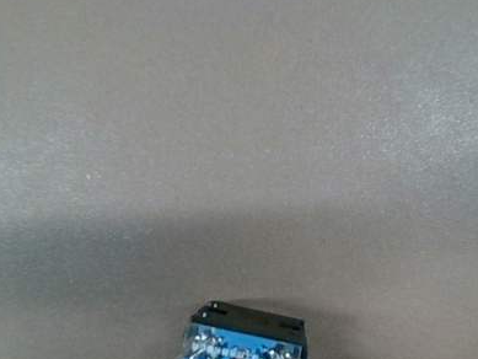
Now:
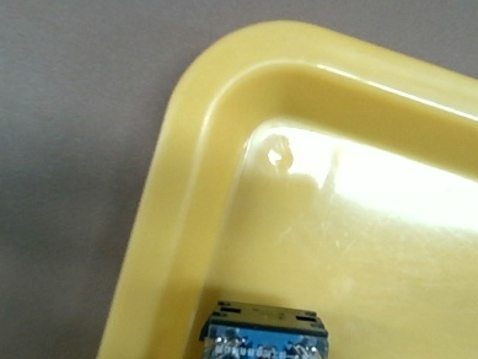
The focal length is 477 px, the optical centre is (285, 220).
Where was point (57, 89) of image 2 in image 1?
out of view
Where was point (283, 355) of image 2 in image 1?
moved
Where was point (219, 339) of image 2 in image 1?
moved
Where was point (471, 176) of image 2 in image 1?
out of view
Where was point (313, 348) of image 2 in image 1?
moved
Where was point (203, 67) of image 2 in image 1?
out of view
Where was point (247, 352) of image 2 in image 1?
moved
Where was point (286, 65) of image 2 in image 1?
out of view
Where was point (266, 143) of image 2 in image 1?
out of view
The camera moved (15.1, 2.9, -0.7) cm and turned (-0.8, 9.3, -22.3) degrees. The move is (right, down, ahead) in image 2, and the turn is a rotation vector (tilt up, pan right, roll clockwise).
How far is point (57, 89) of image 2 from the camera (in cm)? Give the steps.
In image 1: out of view, so can't triangulate
Depth ~ 16.6 cm
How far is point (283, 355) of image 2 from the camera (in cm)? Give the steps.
In image 1: it moved, so can't triangulate
Depth ~ 13.0 cm
